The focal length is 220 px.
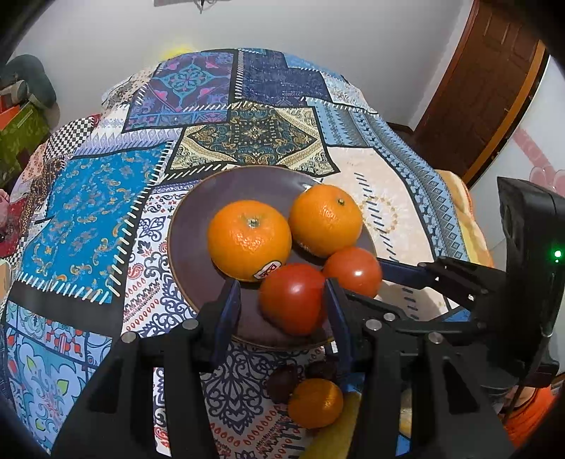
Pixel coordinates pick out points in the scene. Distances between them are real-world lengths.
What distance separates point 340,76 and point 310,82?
0.625ft

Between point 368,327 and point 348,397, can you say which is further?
point 348,397

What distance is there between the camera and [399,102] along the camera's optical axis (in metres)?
1.558

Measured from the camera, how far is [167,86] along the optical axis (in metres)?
0.324

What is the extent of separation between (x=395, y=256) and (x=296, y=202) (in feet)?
0.438

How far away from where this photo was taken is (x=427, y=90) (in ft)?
4.758

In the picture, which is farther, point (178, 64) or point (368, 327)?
point (178, 64)

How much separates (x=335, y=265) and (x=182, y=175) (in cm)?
20.6

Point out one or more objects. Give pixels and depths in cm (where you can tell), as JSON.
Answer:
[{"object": "dark brown plate", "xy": [198, 226], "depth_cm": 18.1}, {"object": "wooden door", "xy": [473, 95]}, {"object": "red tomato", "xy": [291, 298], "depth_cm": 12.3}, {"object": "banana", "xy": [335, 431]}]

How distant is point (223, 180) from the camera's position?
21.8cm

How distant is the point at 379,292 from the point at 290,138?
0.251 metres

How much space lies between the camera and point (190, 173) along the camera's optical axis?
9.44 inches

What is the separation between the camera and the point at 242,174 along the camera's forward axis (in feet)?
0.755

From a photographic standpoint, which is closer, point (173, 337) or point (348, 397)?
point (173, 337)

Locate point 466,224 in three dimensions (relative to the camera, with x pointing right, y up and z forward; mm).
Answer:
(298, 6, 261)

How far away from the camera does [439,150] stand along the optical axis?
156.0cm

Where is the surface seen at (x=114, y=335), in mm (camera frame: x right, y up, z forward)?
(-132, -85, 115)

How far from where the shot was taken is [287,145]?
0.990 feet
